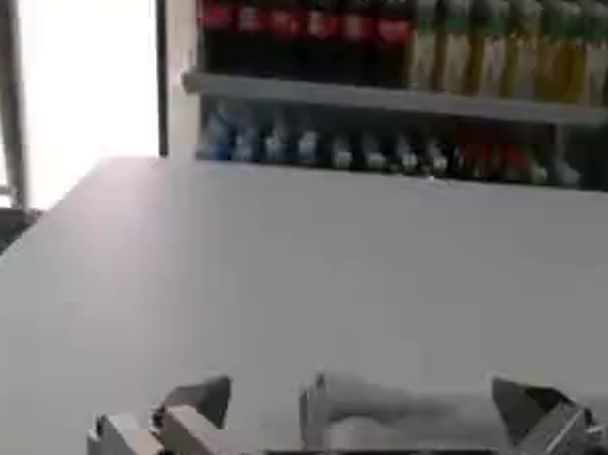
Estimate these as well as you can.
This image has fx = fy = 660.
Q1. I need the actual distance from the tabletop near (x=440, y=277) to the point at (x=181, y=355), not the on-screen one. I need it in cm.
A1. That's roughly 19.5 centimeters.

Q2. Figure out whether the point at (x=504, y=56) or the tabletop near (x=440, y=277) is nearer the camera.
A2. The tabletop near (x=440, y=277).

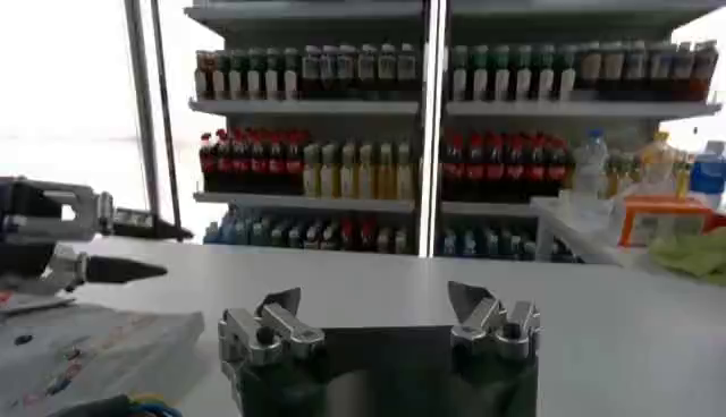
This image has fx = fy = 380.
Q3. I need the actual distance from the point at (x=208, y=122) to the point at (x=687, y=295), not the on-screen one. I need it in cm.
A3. That's roughly 217.1 centimeters.

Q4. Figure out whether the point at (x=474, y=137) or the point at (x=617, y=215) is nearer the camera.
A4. The point at (x=617, y=215).

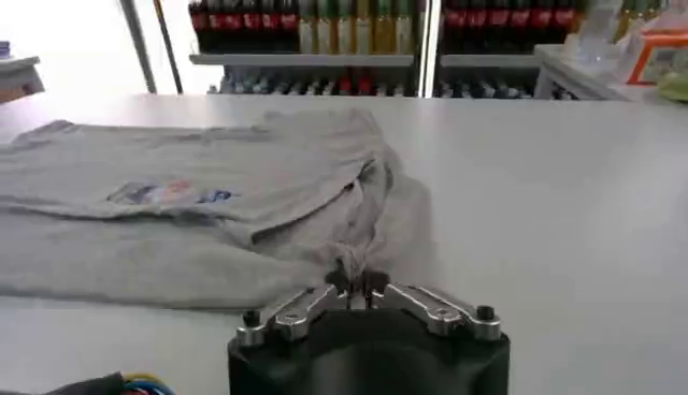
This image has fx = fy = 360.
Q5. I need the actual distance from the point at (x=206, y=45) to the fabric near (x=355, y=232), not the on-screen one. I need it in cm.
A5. That's roughly 141.7 centimeters.

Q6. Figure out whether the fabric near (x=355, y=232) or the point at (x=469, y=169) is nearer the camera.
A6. The fabric near (x=355, y=232).

